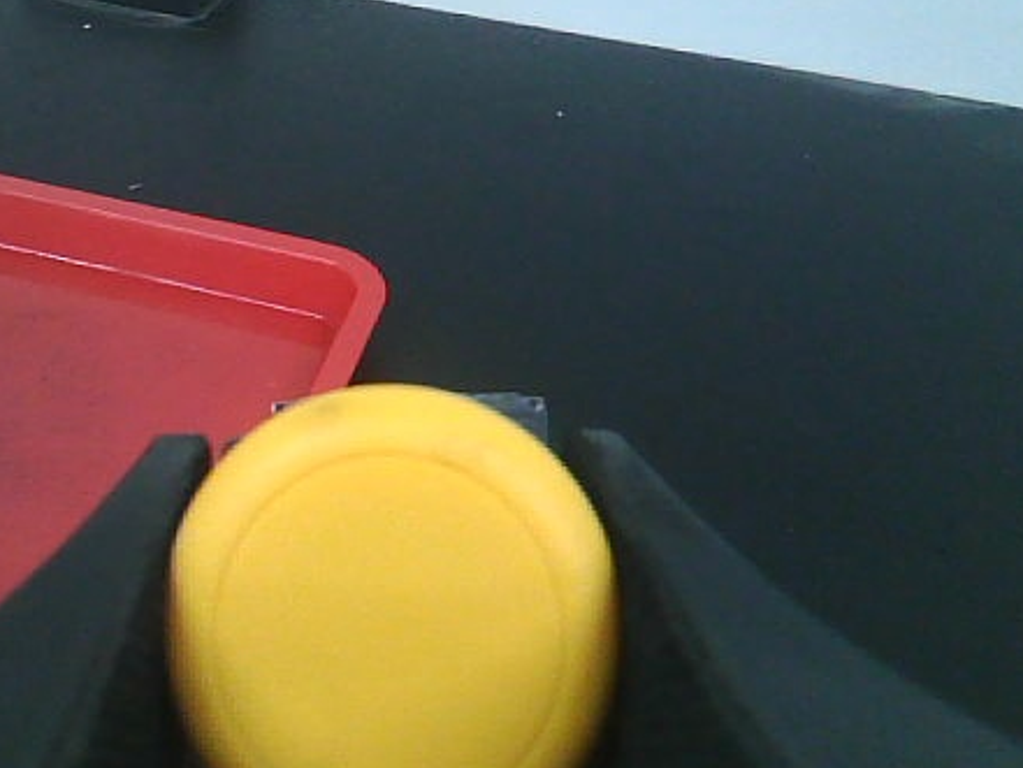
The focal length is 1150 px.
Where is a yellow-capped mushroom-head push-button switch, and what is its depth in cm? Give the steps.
Location: (390, 629)
Opposite edges: (168, 605), (618, 605)
Span in the image = 618 - 168 = 450 px
Real span: about 3.5 cm
Distance from the camera = focal length * real span / span in the image = 1150 * 3.5 / 450 = 8.9 cm
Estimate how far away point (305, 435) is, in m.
0.095
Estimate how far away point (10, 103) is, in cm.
73.5
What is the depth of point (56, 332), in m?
0.553
